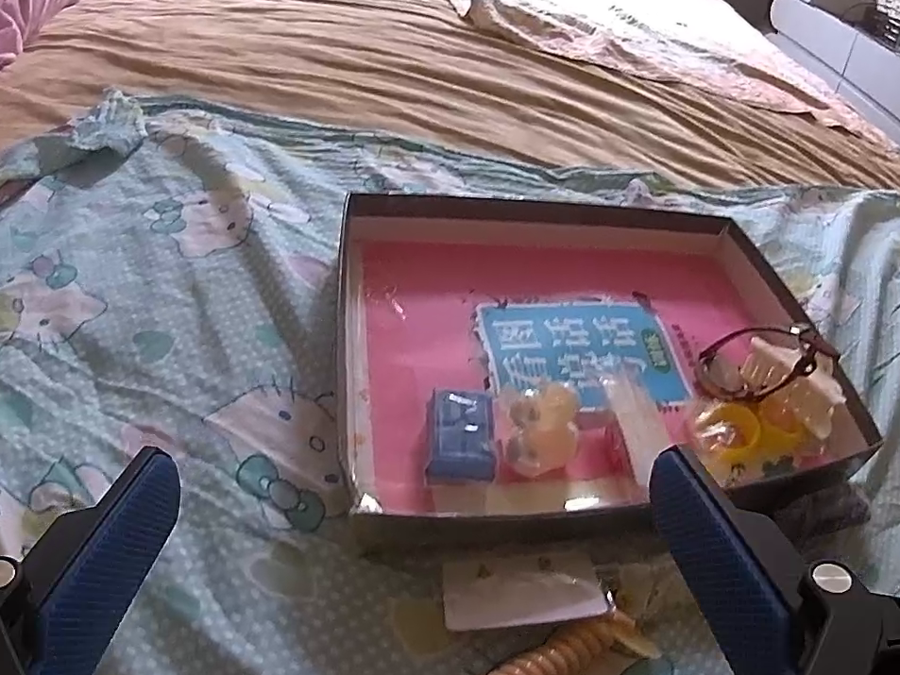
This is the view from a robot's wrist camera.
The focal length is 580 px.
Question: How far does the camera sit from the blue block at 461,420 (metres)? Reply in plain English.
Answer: Around 0.257 m.

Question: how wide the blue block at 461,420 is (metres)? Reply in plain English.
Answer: My estimate is 0.029 m.

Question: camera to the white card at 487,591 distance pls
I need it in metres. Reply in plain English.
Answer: Depth: 0.210 m.

